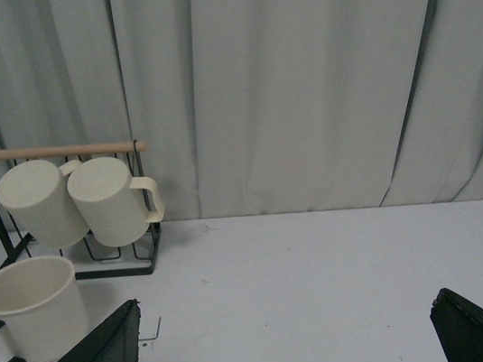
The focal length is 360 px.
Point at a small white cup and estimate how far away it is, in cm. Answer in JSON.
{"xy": [102, 187], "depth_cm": 43.0}
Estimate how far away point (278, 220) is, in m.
0.65
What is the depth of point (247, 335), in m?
0.43
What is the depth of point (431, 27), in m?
0.49
